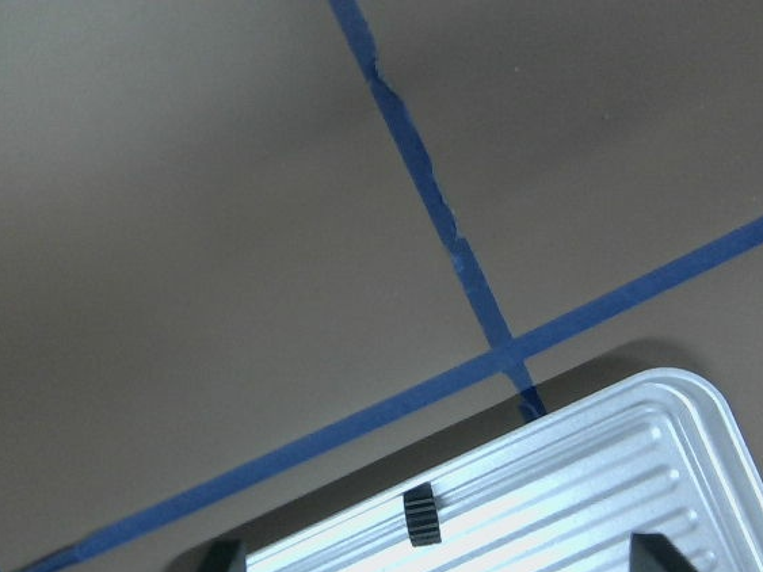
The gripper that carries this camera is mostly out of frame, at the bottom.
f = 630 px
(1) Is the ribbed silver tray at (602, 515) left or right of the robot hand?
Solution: right
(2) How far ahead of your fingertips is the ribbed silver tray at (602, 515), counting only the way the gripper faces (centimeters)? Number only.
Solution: 10.2
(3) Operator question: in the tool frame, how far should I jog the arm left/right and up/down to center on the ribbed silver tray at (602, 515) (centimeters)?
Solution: 7.8 right, 3.4 down
